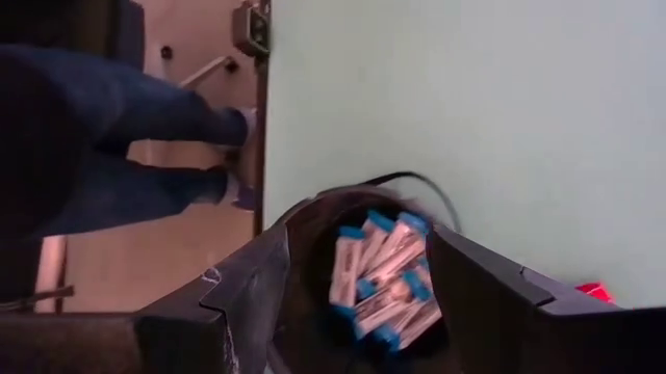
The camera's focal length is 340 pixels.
**Question:** Between the point at [435, 127] and the point at [142, 189], which is further from where the shot was taken?
**Answer:** Between the point at [142, 189] and the point at [435, 127], the one lying at greater depth is the point at [142, 189].

**Question:** Tell me the distance from the camera to the point at [110, 305].
**Answer:** In this image, the depth of the point at [110, 305] is roughly 163.9 cm.

**Question:** What depth does the camera see the point at [228, 126] at?
**Answer:** The z-distance from the camera to the point at [228, 126] is 118.8 cm.

**Question:** In this picture, how far from the camera is the point at [176, 207]?
**Answer:** Seen from the camera, the point at [176, 207] lies at a depth of 111.0 cm.

